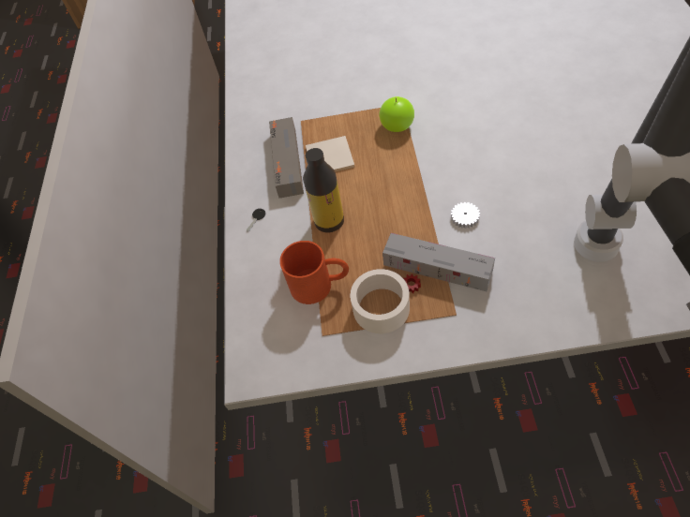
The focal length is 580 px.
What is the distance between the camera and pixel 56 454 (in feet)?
5.253

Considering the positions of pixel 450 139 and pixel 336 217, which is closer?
pixel 336 217

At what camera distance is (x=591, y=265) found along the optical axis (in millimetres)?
984

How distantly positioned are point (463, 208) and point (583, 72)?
1.538 feet

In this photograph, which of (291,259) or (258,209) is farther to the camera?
(258,209)

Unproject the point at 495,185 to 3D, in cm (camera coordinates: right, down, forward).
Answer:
(28.8, -13.9, 110.4)

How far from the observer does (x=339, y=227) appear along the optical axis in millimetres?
1085

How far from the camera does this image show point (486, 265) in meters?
0.960

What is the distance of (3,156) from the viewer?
7.598ft

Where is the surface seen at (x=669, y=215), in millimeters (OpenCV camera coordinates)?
(298, -39, 529)

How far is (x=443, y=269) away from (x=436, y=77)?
539mm

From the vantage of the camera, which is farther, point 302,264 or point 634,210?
point 302,264

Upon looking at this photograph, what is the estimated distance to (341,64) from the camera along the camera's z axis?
1360 millimetres

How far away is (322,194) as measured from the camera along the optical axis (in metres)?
0.993

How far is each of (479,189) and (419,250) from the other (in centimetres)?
20.8

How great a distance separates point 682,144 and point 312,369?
617mm

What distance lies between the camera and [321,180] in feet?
3.193
